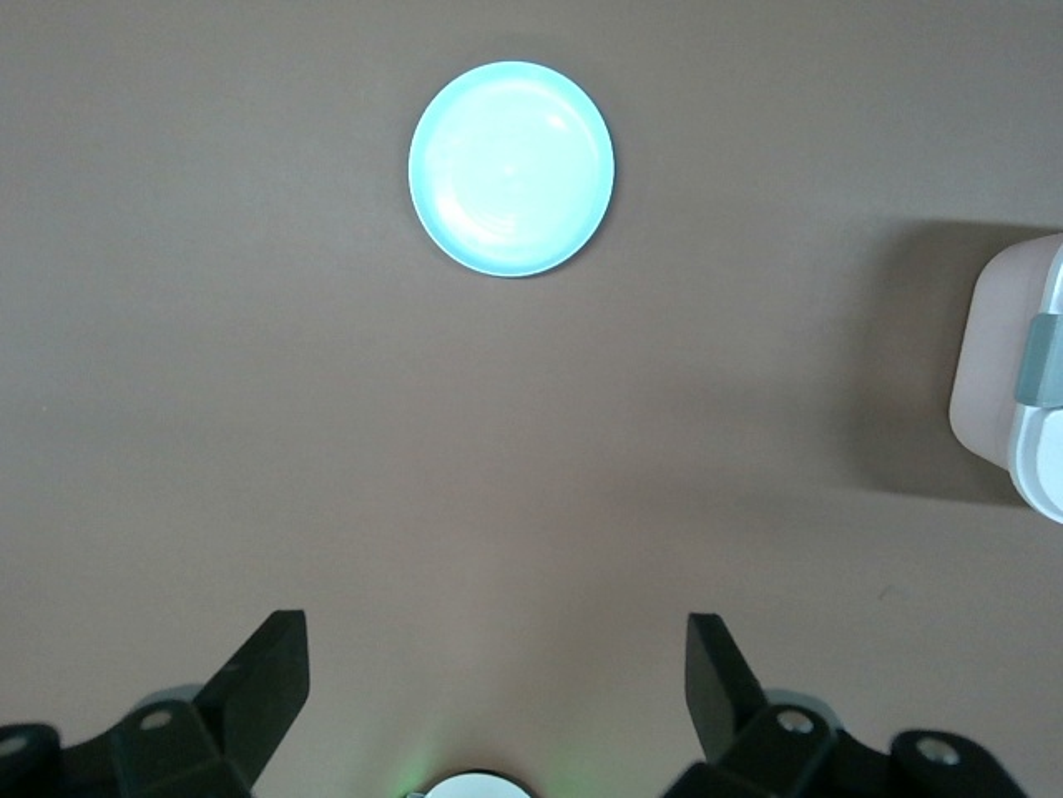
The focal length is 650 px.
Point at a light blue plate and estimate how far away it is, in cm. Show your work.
Position in the image: (512, 168)
Edges: (511, 62), (511, 276)
Size in pixels = 276 − 62 = 214 px
Physical size ≈ 18.6 cm
Depth = focal length × physical size / size in pixels = 650 × 18.6 / 214 = 56.5 cm
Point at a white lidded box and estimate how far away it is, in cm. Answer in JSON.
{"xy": [1022, 374], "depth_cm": 45.7}
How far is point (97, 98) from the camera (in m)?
0.606
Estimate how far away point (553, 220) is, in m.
0.591
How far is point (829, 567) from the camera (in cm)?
64.1
